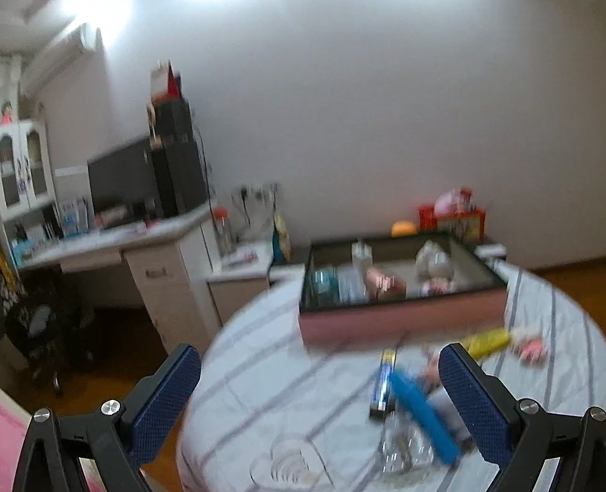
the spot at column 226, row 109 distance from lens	4.5 ft
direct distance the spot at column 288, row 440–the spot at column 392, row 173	4.6 ft
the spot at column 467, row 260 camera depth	1.4 ft
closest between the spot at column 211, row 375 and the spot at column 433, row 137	the spot at column 211, row 375
